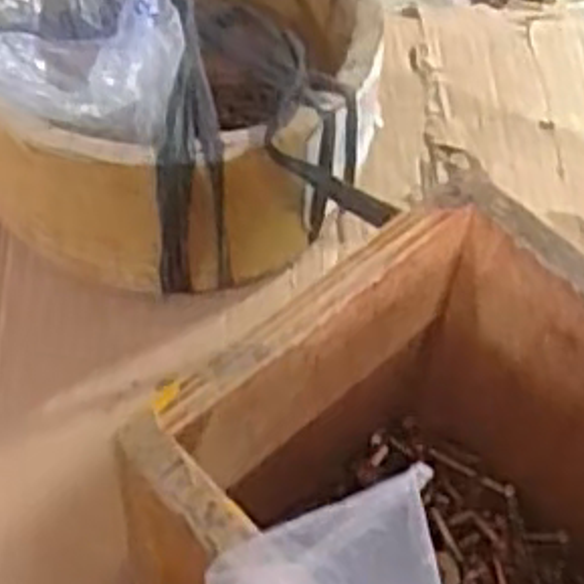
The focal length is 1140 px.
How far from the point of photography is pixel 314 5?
659 millimetres

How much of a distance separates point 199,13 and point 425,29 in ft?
0.71

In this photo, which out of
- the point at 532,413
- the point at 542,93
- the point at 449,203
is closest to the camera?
the point at 449,203

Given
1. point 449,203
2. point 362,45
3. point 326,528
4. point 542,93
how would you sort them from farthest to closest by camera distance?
point 542,93 → point 362,45 → point 449,203 → point 326,528

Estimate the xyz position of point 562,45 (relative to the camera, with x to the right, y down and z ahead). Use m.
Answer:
(0.182, -0.166, 0.765)

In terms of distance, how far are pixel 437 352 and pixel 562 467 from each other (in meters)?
0.07

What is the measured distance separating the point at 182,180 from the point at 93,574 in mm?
187

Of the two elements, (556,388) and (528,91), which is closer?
(556,388)

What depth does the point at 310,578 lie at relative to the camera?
13.10 inches

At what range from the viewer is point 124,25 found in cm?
57.3

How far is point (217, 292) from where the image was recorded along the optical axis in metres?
0.62

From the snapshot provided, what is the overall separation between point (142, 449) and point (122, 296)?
0.25 meters

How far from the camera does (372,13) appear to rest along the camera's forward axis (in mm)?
594

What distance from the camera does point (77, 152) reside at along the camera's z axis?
1.773 feet

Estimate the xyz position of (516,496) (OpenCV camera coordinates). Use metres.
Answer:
(0.105, 0.095, 0.534)

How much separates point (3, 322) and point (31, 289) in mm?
24

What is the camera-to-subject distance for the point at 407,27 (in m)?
0.78

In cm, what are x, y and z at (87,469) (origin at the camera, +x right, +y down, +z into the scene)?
(-9.9, 8.6, 55.5)

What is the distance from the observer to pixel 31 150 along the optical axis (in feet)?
1.81

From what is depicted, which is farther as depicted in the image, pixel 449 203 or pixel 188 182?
pixel 188 182

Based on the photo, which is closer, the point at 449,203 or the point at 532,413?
the point at 449,203

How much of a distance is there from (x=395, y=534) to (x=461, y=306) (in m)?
0.19

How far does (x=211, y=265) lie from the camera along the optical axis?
598 mm
